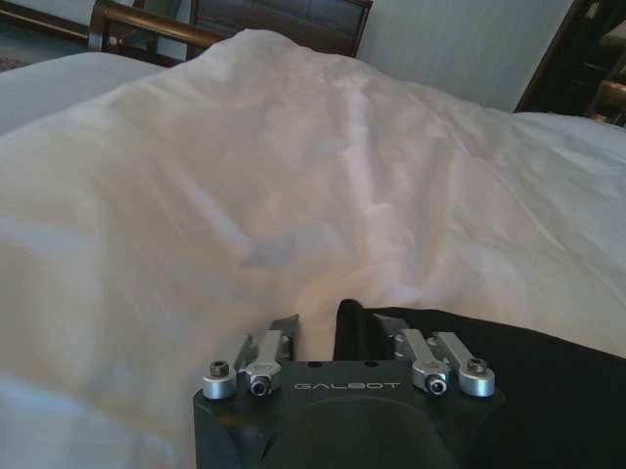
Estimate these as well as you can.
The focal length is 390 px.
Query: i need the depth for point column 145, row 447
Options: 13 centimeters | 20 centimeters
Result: 13 centimeters
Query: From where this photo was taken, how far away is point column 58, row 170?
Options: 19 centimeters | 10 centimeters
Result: 19 centimeters
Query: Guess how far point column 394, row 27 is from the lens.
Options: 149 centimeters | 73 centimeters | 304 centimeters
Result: 304 centimeters
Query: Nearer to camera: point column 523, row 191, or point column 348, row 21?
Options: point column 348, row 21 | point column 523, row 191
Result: point column 523, row 191
